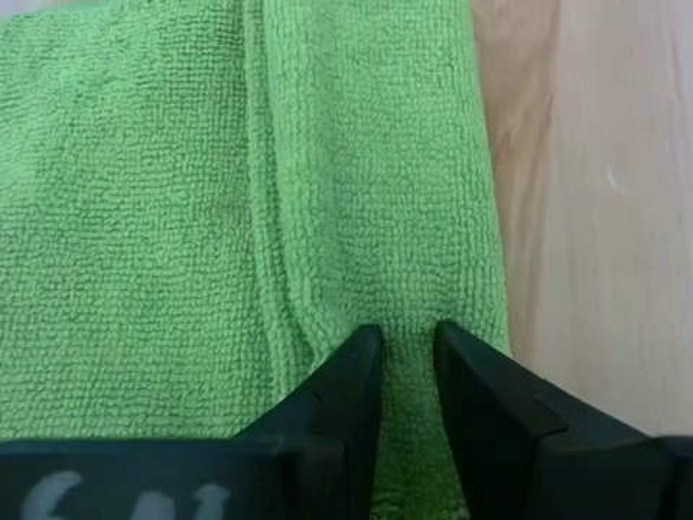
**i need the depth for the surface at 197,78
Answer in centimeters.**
15

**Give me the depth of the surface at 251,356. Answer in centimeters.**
12

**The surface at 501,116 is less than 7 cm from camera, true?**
No.

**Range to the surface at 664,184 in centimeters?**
13

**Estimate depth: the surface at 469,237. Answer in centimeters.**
12

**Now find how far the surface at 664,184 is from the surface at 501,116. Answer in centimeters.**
5

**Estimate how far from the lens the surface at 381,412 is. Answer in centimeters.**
10

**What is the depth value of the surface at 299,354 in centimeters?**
12

